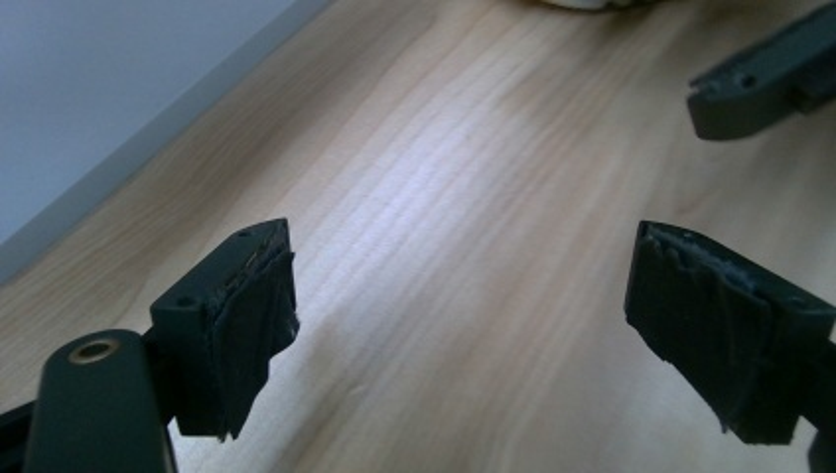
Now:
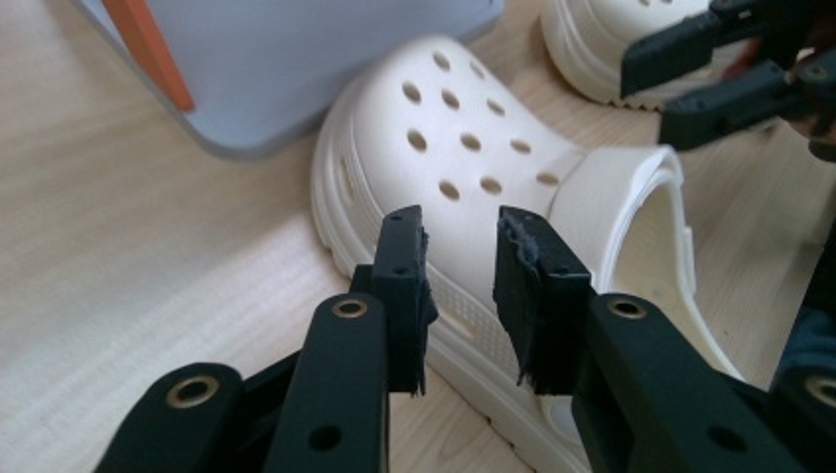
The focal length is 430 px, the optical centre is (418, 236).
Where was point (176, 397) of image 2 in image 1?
on the gripper
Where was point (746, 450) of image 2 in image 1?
on the gripper
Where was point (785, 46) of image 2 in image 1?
out of view
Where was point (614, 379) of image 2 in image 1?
on the gripper
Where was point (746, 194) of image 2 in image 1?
out of view
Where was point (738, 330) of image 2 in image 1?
out of view
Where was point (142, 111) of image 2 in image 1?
out of view
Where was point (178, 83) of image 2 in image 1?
out of view
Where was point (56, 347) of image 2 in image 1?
out of view
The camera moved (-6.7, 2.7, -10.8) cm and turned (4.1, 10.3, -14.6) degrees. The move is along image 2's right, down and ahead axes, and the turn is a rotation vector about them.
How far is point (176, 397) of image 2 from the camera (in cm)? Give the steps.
In image 1: it moves with the camera, so can't triangulate
Depth ~ 5.8 cm
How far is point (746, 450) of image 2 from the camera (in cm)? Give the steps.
In image 1: it moves with the camera, so can't triangulate
Depth ~ 4.7 cm
